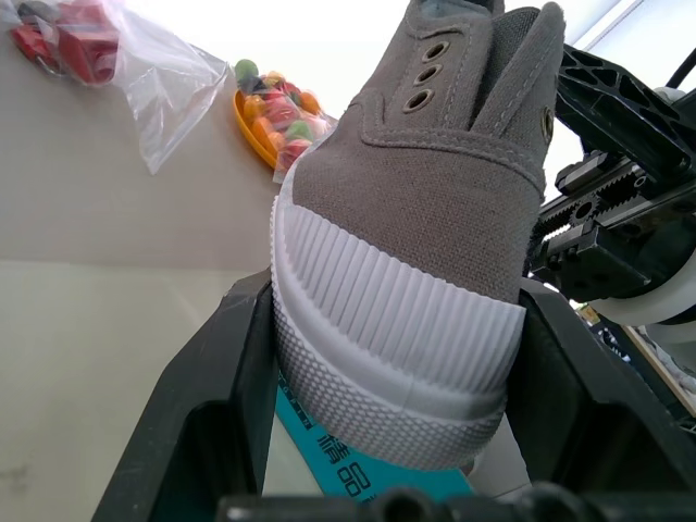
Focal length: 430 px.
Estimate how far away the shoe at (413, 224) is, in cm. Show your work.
Actual size ≈ 4.7 cm
Edge pixels: (275, 202), (528, 243)
Apparent size = √((528 − 275)² + (243 − 202)²) = 256 px
Depth = focal length × actual size ÷ apparent size = 430 × 4.7 ÷ 256 = 7.9 cm
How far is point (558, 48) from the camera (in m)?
0.09
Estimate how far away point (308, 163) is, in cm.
8.4
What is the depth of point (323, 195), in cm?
7.6
